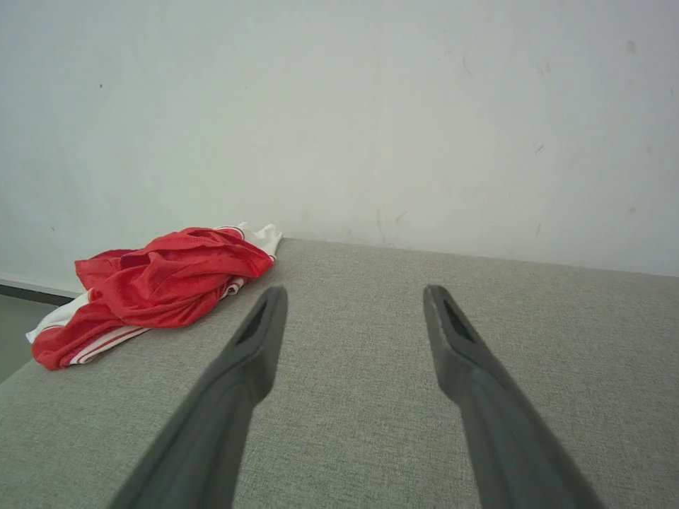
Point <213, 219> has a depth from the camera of 730 mm.
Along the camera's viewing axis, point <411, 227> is 609 mm out.
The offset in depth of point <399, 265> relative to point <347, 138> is -130 mm.
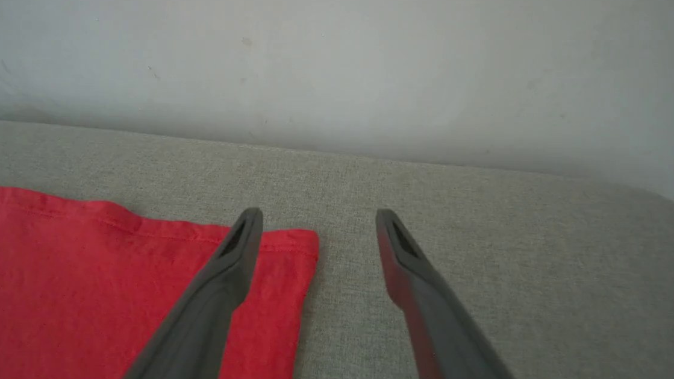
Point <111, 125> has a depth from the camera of 412 mm.
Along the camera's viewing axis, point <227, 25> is 251 mm out.
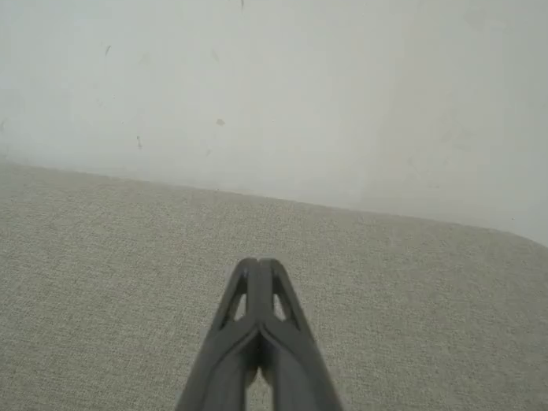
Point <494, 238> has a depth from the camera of 452 mm.
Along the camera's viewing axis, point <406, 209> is 577 mm out.
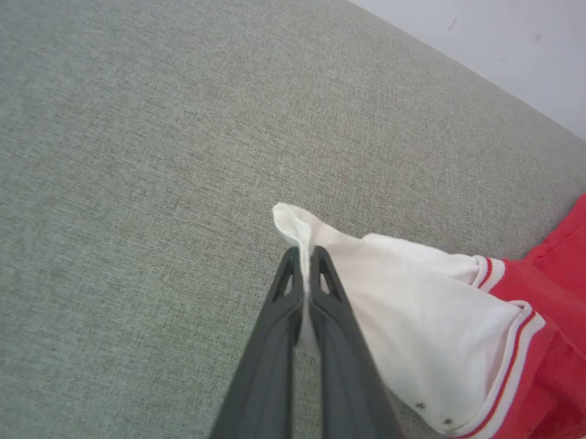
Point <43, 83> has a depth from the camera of 163 mm.
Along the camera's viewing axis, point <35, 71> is 165 mm out.
